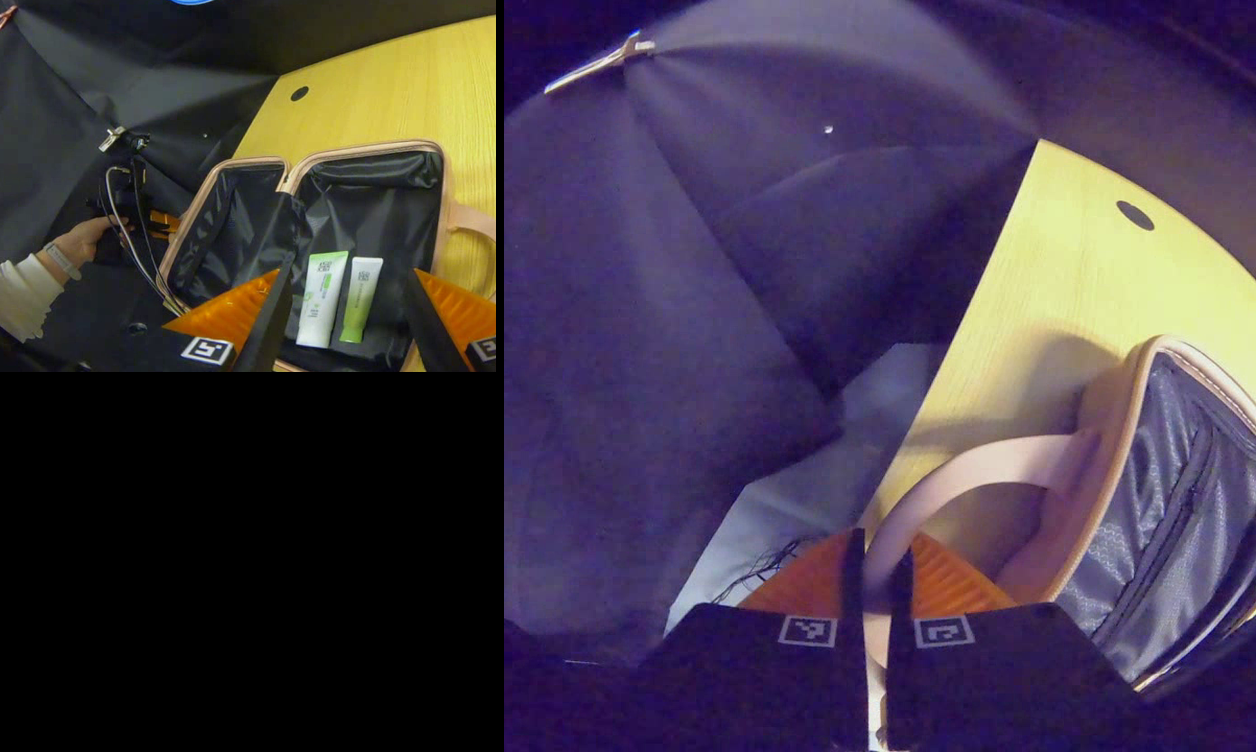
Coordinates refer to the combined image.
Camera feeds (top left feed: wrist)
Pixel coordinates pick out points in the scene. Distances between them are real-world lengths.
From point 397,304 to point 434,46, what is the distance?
0.545m

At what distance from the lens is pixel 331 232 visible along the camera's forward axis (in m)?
0.375

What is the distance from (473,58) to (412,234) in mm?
385

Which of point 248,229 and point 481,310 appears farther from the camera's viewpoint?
point 248,229

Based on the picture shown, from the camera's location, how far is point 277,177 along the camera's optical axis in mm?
435

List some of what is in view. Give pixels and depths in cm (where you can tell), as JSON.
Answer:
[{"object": "suitcase", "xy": [382, 195], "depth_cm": 34.1}, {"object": "lid", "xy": [228, 223], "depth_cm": 47.9}, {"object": "white sleeve", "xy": [11, 286]}]

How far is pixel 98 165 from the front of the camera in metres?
0.781

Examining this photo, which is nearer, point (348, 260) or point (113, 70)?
point (348, 260)

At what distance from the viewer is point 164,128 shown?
34.12 inches

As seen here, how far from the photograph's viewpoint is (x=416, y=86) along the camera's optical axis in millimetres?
427

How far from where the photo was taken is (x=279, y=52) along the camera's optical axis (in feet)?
2.216

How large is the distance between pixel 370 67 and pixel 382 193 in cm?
38.8

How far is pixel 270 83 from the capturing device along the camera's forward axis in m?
0.850

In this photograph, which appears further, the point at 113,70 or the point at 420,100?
the point at 113,70

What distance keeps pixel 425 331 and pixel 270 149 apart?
63.4 cm

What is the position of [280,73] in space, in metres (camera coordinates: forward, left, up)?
(0.766, -0.080, 0.361)

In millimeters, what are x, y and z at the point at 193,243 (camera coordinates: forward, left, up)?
(499, 101, -114)

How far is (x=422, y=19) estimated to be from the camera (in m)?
0.435
